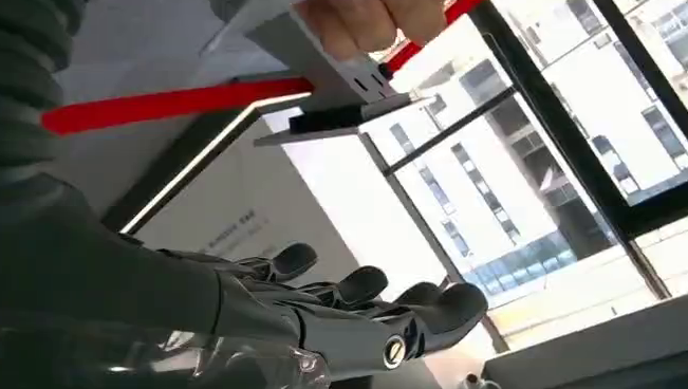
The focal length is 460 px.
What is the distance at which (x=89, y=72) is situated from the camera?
2140mm

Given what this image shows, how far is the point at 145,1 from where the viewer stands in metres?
1.893

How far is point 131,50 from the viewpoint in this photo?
2160 mm

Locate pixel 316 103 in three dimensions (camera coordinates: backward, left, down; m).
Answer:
(-1.195, 0.071, -0.240)

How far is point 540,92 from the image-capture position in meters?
2.948

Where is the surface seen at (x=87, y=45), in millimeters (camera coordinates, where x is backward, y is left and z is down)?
(-1951, 1085, -630)

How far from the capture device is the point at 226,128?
3313 millimetres

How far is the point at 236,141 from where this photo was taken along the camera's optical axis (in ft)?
10.949

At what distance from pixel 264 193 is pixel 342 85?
2222 mm

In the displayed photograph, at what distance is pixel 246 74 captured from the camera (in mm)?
3212

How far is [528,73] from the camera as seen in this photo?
2.962 m

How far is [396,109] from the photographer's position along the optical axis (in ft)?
3.769

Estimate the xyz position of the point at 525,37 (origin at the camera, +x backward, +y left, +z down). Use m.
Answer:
(-2.988, -1.231, -1.063)
